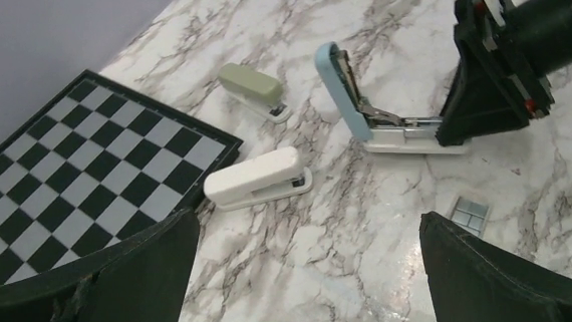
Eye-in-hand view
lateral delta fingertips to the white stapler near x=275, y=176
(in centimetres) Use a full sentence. Seen from the wrist camera, the white stapler near x=275, y=176 is offset from the fingertips by 4.0 centimetres left.
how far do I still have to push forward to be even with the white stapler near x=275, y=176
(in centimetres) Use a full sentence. Along the tool axis, the white stapler near x=275, y=176 sits beyond the tool tip by 15.7 centimetres.
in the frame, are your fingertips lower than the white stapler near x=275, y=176 Yes.
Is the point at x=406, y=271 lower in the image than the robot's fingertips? Yes.
